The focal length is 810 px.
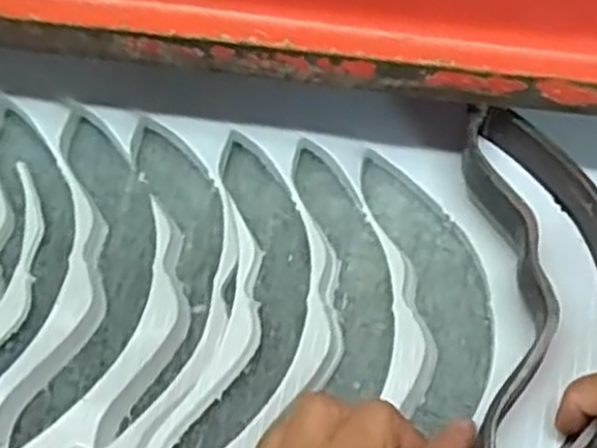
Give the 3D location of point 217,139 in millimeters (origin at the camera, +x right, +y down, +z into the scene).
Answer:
(-42, -47, 455)

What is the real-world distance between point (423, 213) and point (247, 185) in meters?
0.099

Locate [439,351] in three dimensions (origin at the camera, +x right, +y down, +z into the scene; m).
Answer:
(0.073, 0.065, 0.403)

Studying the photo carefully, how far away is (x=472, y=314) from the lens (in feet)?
1.354

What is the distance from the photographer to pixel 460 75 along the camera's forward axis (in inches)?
15.23

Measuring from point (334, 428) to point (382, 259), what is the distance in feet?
0.371

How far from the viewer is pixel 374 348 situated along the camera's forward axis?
1.339 ft

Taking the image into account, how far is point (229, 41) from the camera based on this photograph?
39.6 centimetres

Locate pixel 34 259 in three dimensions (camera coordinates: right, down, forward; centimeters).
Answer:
(-13.2, 1.8, 43.5)

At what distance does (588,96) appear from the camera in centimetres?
38.2

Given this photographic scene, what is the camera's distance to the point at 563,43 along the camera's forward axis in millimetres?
385

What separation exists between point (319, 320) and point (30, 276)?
0.490 feet

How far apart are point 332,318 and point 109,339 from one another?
0.112 metres

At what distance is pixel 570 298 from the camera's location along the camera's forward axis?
0.385 m

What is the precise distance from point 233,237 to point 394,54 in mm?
129

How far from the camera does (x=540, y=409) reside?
0.358 meters

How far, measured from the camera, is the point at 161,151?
1.551 feet
